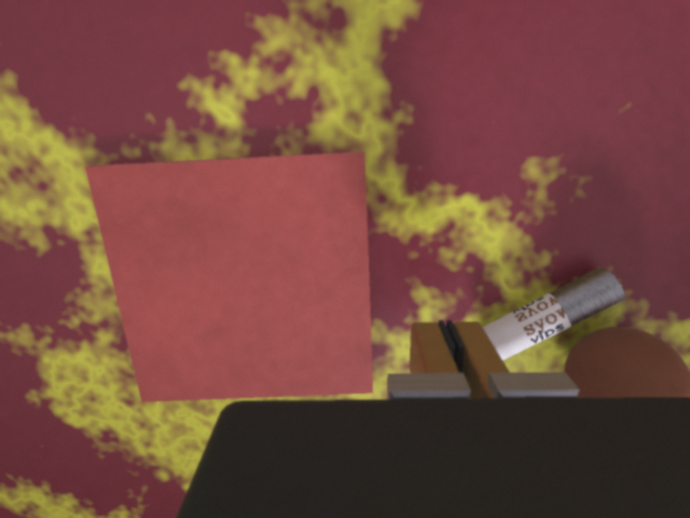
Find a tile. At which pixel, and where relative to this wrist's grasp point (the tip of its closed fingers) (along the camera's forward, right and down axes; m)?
(240, 274), offset (0.014, -0.073, -0.024)

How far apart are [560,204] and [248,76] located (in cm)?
12.0

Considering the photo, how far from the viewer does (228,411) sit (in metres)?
0.09

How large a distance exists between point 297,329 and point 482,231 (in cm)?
8.1

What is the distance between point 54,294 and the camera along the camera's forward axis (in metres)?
0.17

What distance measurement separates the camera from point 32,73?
0.472 feet

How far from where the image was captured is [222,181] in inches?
5.90

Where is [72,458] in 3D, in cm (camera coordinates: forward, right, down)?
(19.6, -12.5, 9.1)

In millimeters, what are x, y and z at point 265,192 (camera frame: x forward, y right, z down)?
(151, -28, -24)

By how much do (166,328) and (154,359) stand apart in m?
0.02

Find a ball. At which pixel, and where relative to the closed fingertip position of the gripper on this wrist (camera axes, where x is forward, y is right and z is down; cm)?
(626, 365), offset (-0.5, 6.0, 0.6)

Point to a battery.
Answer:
(555, 312)

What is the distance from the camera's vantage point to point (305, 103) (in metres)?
0.15

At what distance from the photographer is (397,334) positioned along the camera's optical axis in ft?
0.57

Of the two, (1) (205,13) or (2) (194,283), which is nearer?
(1) (205,13)

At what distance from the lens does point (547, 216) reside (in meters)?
0.16

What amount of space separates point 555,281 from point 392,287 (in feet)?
0.21

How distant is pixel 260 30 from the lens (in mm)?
139
